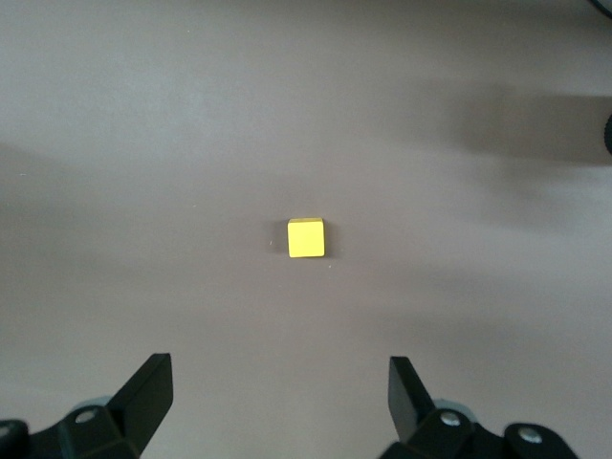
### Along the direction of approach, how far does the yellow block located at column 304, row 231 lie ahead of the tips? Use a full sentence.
The along-axis distance from the fingertips to the yellow block located at column 304, row 231 works out to 14.2 in.

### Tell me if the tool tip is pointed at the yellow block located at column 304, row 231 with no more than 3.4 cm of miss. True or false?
true

